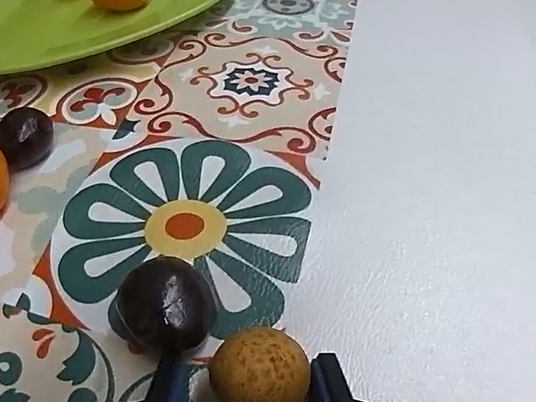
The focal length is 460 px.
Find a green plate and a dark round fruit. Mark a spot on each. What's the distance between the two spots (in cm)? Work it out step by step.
Green plate: at (7, 29), depth ≈ 25.8 cm
Dark round fruit: at (164, 299), depth ≈ 12.0 cm
Offset across the image ≈ 21.4 cm
Depth offset = 25.8 - 12.0 = 13.8 cm
Straight-line distance = sqrt(offset across the image^2 + depth offset^2) = sqrt(21.4^2 + 13.8^2) = 25.5 cm
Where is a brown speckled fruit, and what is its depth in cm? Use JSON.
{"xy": [259, 373], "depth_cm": 10.4}
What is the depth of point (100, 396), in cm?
12.5
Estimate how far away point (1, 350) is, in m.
0.13
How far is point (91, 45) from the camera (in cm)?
20.2
